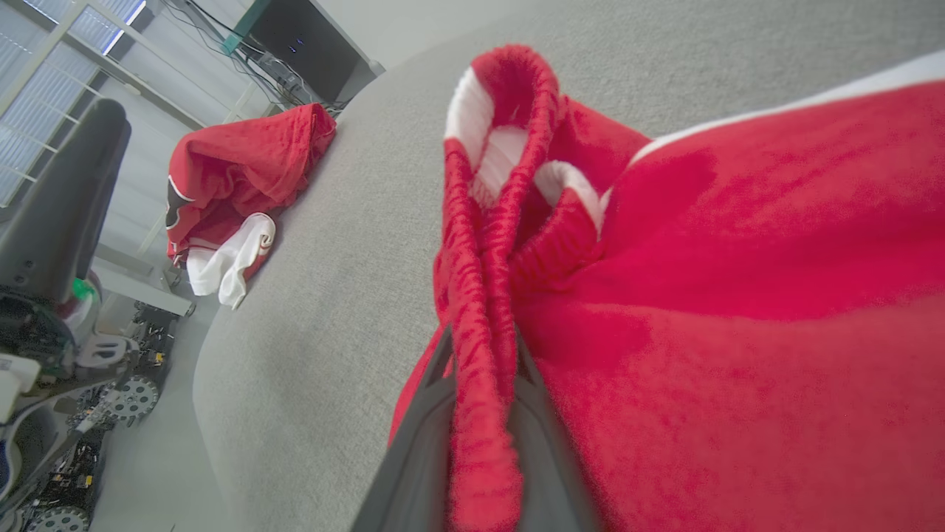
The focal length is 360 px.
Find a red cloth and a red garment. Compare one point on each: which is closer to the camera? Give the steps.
Red cloth: at (241, 161), depth ≈ 33.2 cm
Red garment: at (717, 289), depth ≈ 9.6 cm
Depths: 9.6 < 33.2
Closer to the camera: red garment
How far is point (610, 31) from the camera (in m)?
0.20
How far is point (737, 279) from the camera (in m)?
0.09
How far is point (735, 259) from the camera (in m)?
0.09
